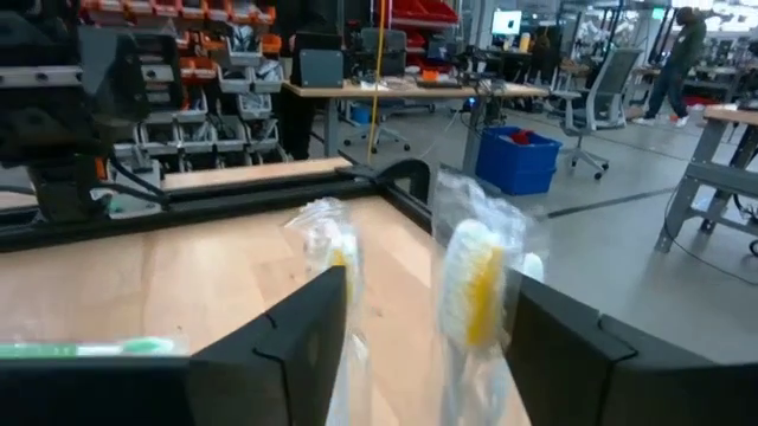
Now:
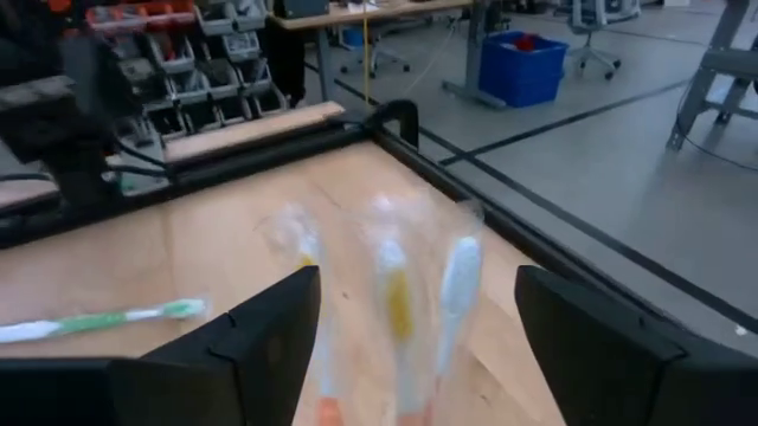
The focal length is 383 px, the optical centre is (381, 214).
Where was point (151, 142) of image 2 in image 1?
[149, 170]
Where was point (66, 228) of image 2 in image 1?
[35, 246]
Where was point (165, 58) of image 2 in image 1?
[178, 108]
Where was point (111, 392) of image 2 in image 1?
on the gripper
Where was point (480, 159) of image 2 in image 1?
hidden
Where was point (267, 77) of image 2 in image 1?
[274, 137]
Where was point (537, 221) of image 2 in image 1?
hidden
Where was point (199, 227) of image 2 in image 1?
[184, 261]
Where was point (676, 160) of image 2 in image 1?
[665, 261]
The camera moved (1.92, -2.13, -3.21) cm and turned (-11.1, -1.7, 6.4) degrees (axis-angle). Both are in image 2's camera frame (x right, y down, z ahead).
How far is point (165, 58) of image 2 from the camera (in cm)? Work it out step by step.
Match in image 1: (178, 108)
Lens distortion: small
With the camera's turn undone = (178, 108) rotated by (11.1, 1.7, -6.4) degrees = (163, 50)
Disparity in y = 50 − 58 = -8 px, too small to triangulate
Depth by eye ≈ 179.0 cm
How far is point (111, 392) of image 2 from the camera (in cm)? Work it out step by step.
Match in image 1: it moves with the camera, so can't triangulate
Depth by eye ≈ 3.5 cm
